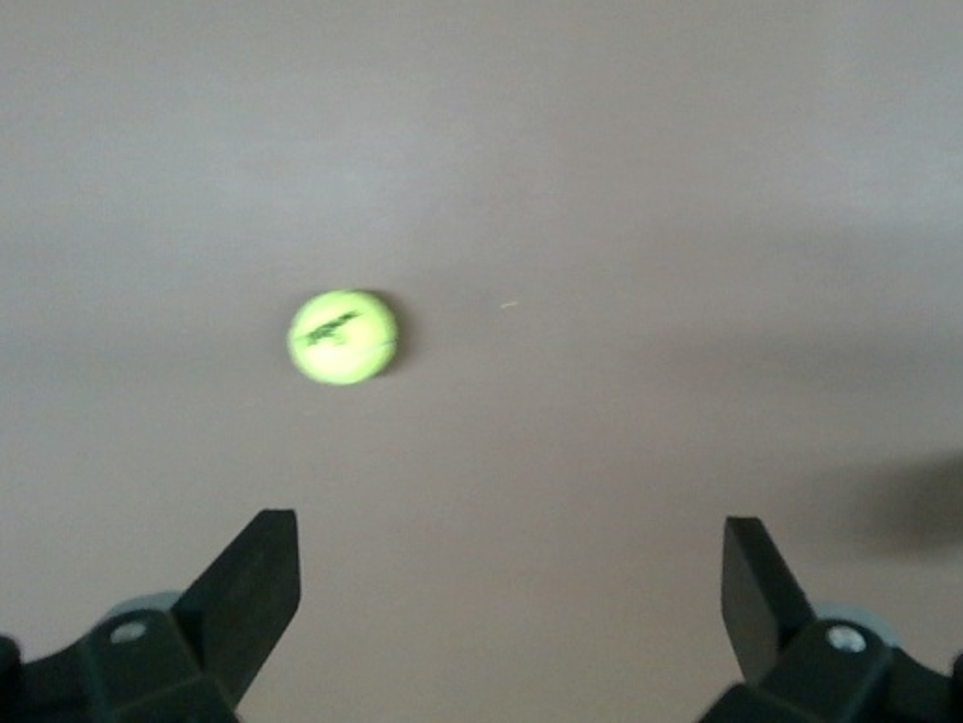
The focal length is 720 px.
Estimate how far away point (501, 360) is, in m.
0.566
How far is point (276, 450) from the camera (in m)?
0.579
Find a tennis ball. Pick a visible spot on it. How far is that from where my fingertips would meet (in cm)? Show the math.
Where the fingertips would meet: pixel (511, 556), depth ~ 16.4 cm
Tennis ball: pixel (341, 340), depth ~ 50.7 cm
Ahead = object depth - fingertip depth = 50.7 - 16.4 = 34.3 cm
Right of the fingertips ~ -14.1 cm
Down from the fingertips ~ -2.3 cm
Distance = sqrt(ahead**2 + right**2 + down**2) = sqrt(34.3**2 + (-14.1)**2 + (-2.3)**2) = 37.2 cm
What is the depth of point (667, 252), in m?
0.553
